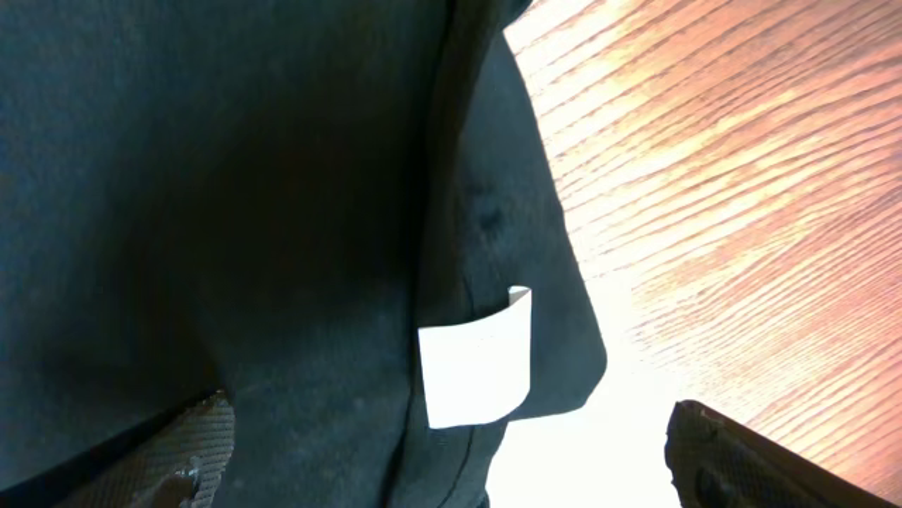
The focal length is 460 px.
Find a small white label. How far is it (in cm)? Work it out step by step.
Pixel: (474, 353)
Endpoints: (422, 363), (529, 351)
Size in pixels = √((529 - 422)² + (363 - 351)²) = 108 px
Physical size ≈ 4.7 cm
Distance = focal length · physical size / size in pixels = 460 · 4.7 / 108 = 20.0 cm
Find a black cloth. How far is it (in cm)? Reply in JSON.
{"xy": [279, 203], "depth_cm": 16.3}
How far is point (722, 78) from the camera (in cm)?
18.5
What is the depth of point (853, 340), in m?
0.247
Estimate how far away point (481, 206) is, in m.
0.175
